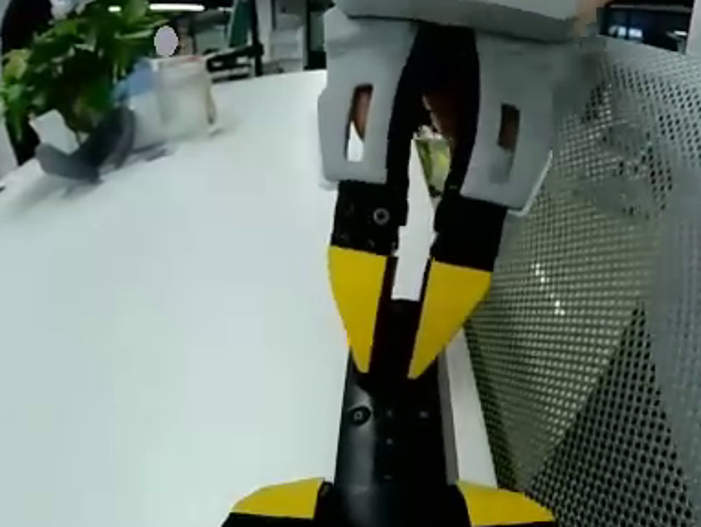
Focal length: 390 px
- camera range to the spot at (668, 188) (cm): 12.1
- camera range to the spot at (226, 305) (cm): 21.7
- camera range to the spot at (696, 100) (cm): 10.8
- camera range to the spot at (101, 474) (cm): 12.6
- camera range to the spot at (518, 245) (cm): 19.8
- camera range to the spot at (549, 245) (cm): 17.8
